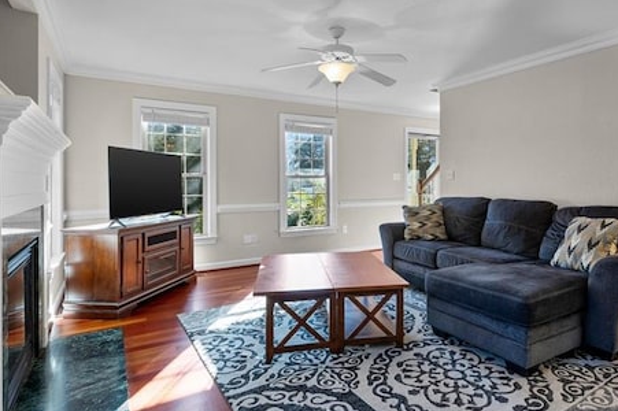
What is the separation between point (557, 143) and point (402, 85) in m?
2.03

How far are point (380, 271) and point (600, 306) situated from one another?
4.67ft

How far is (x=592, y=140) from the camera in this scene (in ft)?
10.3

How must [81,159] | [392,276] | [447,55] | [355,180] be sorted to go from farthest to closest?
[355,180] > [81,159] > [447,55] > [392,276]

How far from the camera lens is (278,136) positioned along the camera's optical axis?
5441 mm

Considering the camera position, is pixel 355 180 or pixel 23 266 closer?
pixel 23 266

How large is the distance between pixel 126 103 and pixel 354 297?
3.54 meters

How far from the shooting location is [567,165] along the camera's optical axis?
11.1 ft

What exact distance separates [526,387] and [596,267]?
897 millimetres

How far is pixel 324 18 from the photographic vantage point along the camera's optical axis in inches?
112

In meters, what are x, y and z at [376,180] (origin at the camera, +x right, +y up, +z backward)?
(1.12, 0.42, -6.21)

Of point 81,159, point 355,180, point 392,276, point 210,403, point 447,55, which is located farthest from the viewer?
point 355,180

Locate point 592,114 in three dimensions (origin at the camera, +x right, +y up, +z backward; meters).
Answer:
(2.53, 0.81, -3.14)

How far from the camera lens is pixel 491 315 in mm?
2292

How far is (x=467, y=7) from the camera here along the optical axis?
257cm

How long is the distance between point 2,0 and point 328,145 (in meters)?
3.87

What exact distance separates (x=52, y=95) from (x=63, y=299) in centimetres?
179

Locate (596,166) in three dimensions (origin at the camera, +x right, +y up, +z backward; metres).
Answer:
(2.55, 0.35, -3.13)

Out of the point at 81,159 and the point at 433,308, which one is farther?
the point at 81,159

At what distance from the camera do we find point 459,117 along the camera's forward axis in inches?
179

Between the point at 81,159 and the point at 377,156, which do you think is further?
the point at 377,156

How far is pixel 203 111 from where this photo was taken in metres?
4.99

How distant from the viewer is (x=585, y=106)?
125 inches
